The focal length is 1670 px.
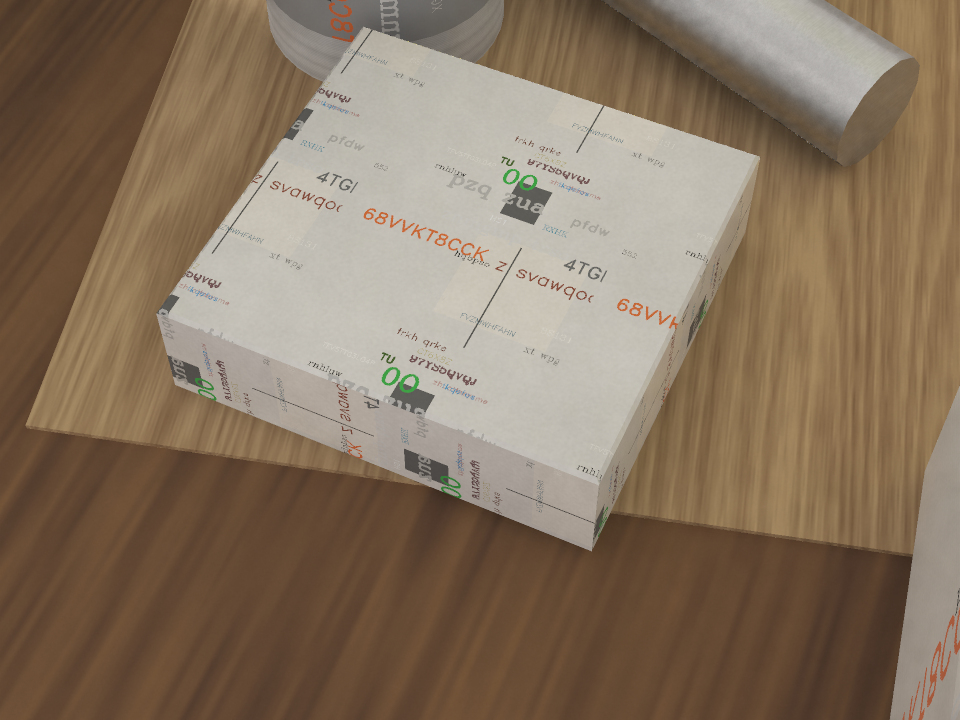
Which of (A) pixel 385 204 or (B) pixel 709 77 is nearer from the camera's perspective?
(A) pixel 385 204

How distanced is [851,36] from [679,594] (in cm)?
12.6

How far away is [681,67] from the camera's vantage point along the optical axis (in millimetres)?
379

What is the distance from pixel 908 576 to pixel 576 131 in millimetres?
108

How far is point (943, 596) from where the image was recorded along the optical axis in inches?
10.08

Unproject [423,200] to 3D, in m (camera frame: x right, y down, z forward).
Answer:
(-0.011, -0.031, 0.323)

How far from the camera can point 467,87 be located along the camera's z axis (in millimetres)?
341

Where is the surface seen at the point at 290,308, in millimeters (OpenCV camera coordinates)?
(-35, -10, 308)

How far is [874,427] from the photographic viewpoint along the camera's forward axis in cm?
32.2

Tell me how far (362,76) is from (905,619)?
0.498ft

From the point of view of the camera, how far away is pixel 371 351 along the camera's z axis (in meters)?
0.302

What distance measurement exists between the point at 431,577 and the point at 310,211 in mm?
74

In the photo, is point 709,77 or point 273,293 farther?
point 709,77

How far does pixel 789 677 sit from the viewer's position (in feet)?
0.961

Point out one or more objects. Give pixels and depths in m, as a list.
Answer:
- box [464,281]: 0.312 m

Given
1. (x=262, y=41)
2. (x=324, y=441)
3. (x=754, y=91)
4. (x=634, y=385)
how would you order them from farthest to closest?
(x=262, y=41) → (x=754, y=91) → (x=324, y=441) → (x=634, y=385)

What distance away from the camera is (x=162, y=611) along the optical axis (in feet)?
0.986

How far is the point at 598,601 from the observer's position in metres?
0.302
